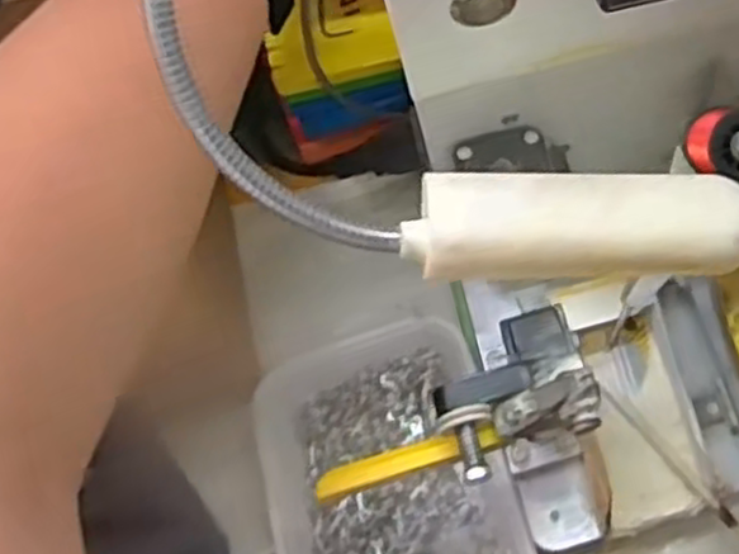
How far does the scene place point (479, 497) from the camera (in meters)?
0.449

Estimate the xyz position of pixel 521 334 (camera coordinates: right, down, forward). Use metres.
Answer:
(0.059, 0.022, 0.353)

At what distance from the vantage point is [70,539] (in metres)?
0.287

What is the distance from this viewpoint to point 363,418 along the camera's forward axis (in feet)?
1.556

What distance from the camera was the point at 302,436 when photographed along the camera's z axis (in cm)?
47.0

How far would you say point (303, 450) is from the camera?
18.35 inches

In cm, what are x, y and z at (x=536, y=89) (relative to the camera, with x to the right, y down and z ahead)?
(7.8, -8.7, 41.4)

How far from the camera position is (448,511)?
0.451 m

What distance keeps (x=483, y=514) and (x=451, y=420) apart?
4.99 inches

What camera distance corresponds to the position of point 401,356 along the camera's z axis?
1.561 feet

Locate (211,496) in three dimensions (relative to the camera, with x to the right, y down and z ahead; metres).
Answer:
(-0.067, 0.097, 0.470)

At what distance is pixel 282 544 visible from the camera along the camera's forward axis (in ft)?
1.452

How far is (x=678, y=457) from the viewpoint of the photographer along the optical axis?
0.404 metres
